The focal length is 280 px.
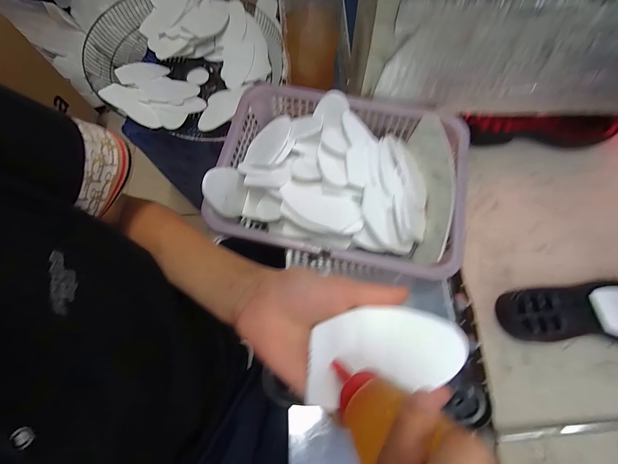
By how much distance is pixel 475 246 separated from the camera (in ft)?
1.47

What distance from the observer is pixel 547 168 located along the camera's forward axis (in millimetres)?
489

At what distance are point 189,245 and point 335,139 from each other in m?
0.24

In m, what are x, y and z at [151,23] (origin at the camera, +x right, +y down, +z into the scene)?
(-0.396, -0.526, 0.705)

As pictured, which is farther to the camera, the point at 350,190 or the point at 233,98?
the point at 233,98

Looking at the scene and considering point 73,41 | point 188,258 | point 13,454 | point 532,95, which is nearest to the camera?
point 13,454

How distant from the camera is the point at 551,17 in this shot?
293mm

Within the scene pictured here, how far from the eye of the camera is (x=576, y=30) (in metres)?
0.30

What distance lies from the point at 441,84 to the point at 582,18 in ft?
0.46

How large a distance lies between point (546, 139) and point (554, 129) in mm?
17

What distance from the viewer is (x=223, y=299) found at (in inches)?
9.18

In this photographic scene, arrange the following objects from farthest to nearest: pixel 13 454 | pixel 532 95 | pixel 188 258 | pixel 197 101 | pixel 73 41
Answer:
pixel 73 41, pixel 197 101, pixel 532 95, pixel 188 258, pixel 13 454

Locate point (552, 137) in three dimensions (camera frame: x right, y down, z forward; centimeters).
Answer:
(42.5, -16.5, 49.0)

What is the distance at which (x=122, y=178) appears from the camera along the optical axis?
0.27 meters

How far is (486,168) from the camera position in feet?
1.57

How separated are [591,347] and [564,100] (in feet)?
1.14

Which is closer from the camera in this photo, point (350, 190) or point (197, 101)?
point (350, 190)

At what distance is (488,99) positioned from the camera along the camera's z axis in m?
0.39

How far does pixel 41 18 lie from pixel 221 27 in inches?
40.31

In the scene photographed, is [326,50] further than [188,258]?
Yes

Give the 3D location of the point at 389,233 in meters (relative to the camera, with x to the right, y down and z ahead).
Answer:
(0.112, 0.002, 0.393)

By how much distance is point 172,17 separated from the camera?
705 millimetres

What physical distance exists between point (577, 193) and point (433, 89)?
33.0 centimetres
